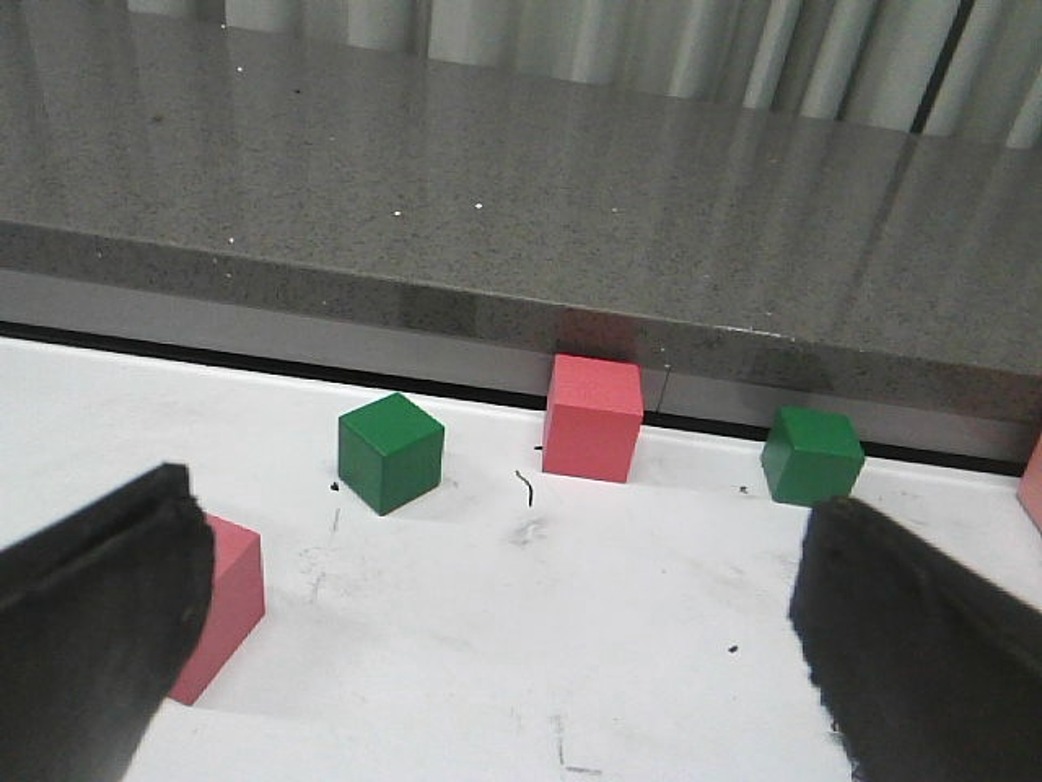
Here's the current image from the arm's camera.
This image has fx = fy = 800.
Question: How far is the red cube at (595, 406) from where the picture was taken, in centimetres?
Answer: 51.3 centimetres.

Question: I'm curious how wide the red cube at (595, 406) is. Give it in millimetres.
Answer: 60 millimetres.

